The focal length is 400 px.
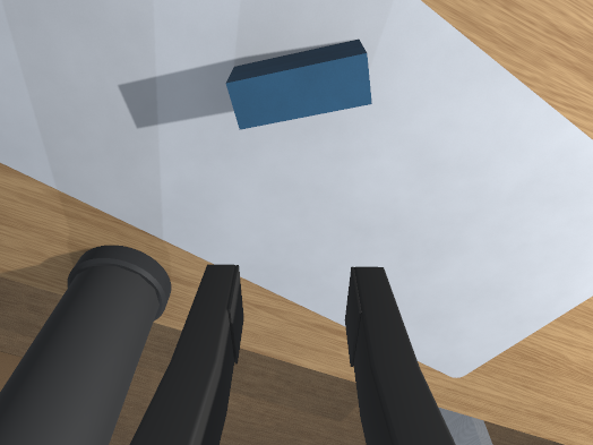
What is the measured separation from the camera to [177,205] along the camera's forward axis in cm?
32.3

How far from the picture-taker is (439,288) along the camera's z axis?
0.377 meters

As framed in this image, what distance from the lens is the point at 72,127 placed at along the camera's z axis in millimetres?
282

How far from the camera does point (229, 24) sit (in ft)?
0.792

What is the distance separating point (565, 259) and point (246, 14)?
1.080ft

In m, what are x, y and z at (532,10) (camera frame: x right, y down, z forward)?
(0.141, -0.127, 0.239)

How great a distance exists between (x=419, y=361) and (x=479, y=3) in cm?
35.0

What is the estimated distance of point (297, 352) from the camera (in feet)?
1.439

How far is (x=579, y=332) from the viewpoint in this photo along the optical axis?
41.3 cm

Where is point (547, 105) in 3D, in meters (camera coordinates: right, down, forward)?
(0.169, -0.079, 0.273)

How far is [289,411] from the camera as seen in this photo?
2.159 meters

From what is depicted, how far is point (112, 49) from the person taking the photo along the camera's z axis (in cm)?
25.0

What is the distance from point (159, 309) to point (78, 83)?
20.7cm

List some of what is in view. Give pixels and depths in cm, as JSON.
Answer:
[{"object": "block", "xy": [300, 85], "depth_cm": 22.9}]

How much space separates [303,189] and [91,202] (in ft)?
0.577
